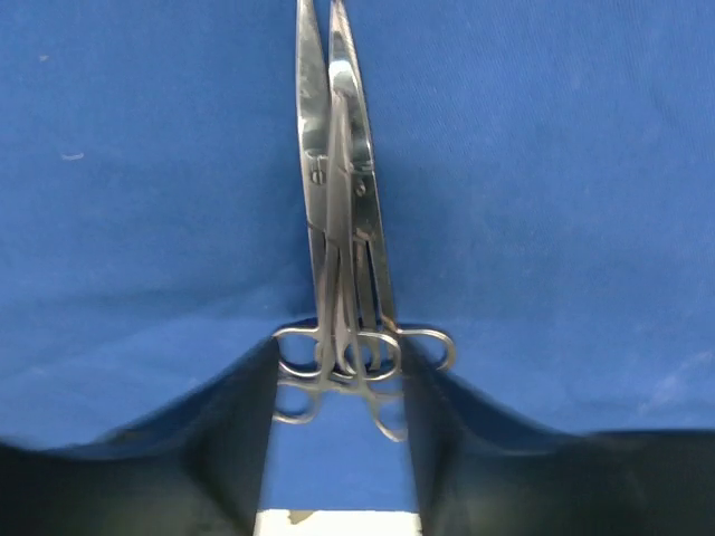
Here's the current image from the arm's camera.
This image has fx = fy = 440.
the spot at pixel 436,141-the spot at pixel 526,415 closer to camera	spot at pixel 436,141
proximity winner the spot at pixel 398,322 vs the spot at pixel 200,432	spot at pixel 200,432
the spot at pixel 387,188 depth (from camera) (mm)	133
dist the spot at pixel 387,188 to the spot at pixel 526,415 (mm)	125
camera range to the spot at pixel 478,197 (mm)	133
